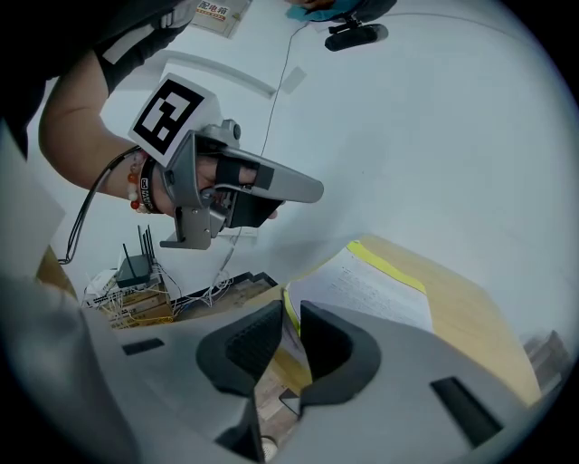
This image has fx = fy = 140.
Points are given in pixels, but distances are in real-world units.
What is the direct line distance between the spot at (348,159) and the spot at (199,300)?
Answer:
1228 millimeters
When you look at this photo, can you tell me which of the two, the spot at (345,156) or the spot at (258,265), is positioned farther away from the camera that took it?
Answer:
the spot at (258,265)
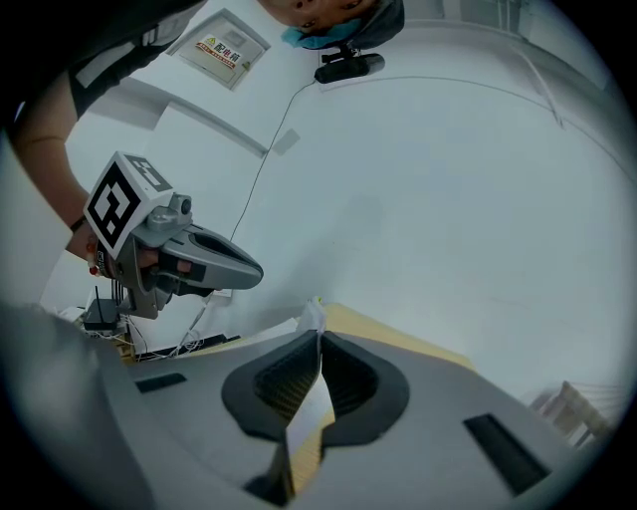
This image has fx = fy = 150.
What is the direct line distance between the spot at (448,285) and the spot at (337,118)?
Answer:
1049 millimeters
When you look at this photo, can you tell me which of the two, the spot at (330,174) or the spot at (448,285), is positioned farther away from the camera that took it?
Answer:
the spot at (330,174)
